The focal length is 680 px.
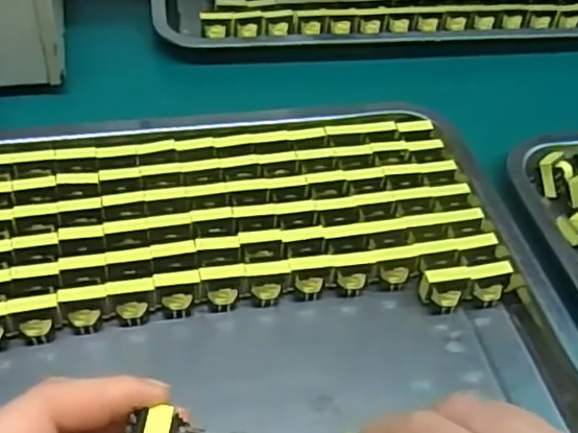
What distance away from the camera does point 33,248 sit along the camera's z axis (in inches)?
14.52

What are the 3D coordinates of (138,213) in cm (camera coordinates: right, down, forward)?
(-8.9, -0.2, 39.5)

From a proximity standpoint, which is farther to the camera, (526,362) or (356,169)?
(356,169)

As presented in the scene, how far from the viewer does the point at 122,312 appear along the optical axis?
0.357 metres

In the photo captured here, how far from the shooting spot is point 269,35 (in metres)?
0.538

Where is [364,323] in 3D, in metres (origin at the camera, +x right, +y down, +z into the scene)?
(0.042, 0.060, 0.386)

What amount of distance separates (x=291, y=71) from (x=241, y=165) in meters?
0.207

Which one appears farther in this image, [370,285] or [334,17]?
[334,17]

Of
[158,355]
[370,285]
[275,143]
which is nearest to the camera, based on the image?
[158,355]

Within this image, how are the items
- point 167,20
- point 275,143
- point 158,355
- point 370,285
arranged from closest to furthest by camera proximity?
point 158,355 < point 370,285 < point 275,143 < point 167,20

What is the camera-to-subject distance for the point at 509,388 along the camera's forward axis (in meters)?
0.365

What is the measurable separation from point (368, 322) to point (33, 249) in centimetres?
19.1

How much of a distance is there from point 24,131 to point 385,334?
0.935ft

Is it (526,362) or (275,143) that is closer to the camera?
(526,362)

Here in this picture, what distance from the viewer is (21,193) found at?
393 mm

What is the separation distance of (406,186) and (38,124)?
262mm

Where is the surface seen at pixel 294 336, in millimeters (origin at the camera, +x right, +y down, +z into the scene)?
(3, 66, 379)

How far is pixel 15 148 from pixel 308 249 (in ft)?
0.650

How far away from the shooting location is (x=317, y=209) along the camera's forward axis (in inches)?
15.93

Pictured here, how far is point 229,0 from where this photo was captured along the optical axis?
0.542 metres

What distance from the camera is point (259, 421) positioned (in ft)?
1.105

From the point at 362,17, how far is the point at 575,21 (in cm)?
18.5

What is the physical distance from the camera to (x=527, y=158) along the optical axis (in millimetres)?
454
